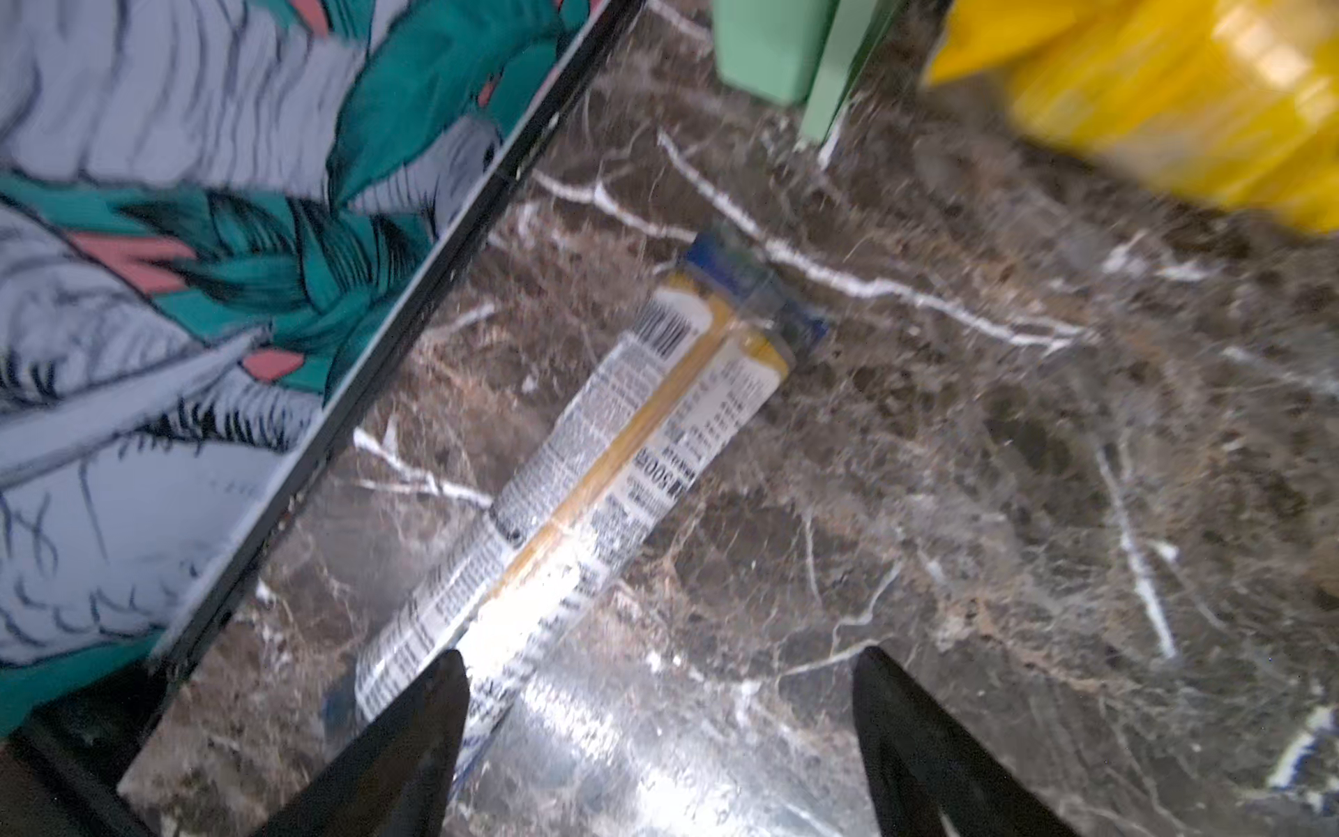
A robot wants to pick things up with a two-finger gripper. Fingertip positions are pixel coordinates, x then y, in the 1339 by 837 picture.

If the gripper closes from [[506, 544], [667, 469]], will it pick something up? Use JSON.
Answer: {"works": false, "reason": "too_narrow"}

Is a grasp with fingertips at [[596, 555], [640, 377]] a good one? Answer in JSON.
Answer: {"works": false, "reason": "too_narrow"}

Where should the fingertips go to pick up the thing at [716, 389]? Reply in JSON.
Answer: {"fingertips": [[523, 446], [653, 571]]}

